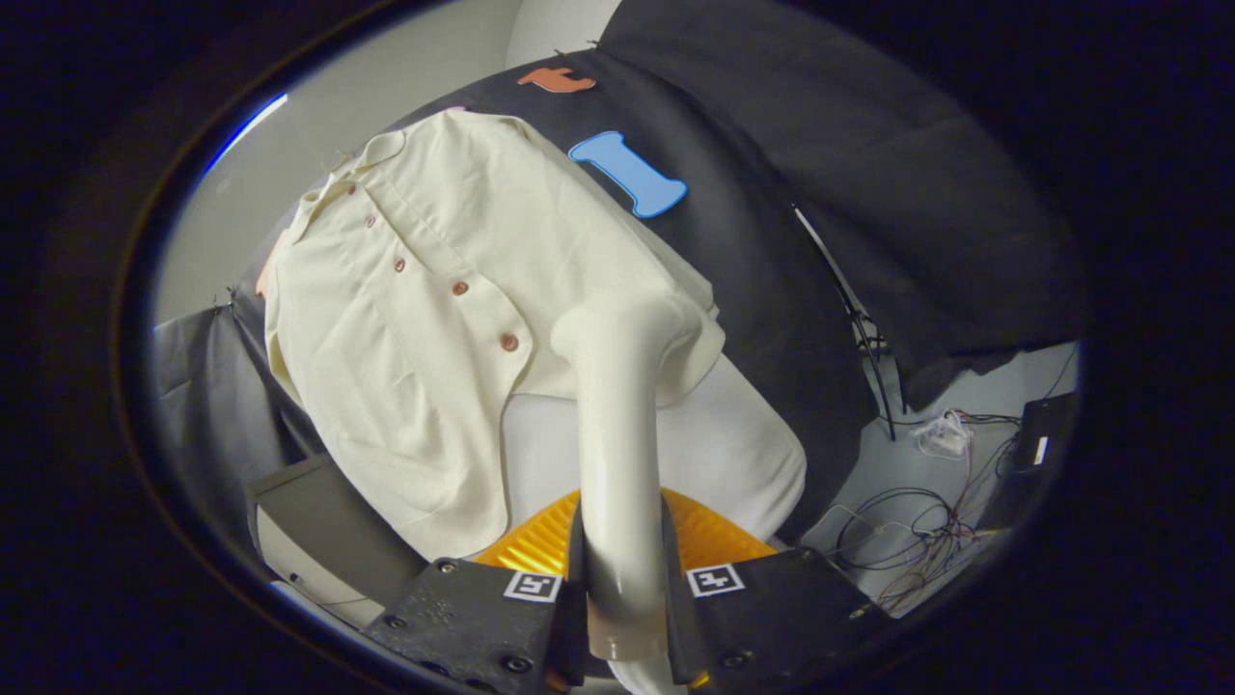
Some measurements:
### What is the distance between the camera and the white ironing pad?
23.7 cm, roughly.

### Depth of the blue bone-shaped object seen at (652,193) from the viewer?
Its depth is about 60.3 cm.

